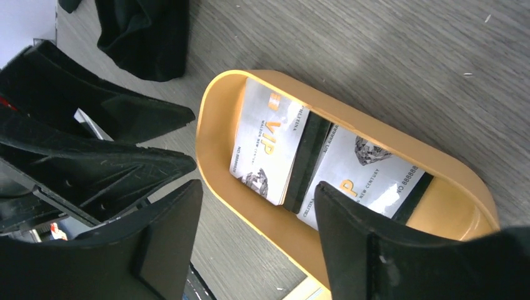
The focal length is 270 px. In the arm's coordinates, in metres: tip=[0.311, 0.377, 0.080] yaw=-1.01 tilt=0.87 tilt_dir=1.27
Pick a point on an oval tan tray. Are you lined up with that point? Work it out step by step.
Oval tan tray: at (455, 212)
Where the gripper would land if lowered straight down: (300, 165)
Error right in the picture: about 0.090 m
Error up in the picture: about -0.015 m
Picture right, in the arm's axes = (cos(yaw), sin(yaw)) = (cos(-1.01), sin(-1.01)) = (0.532, -0.847)
Picture up, in the arm's axes = (-sin(yaw), cos(yaw)) = (0.847, 0.532)
Move = error right * picture right + error up * picture up = 0.090 * (0.532, -0.847) + (-0.015) * (0.847, 0.532) = (0.035, -0.084) m
New position = tip + move = (0.311, 0.377) + (0.035, -0.084) = (0.346, 0.293) m
Length of the move = sqrt(0.035^2 + (-0.084)^2) = 0.091 m
Lined up (within 0.02 m)? 0.091 >= 0.02, so no
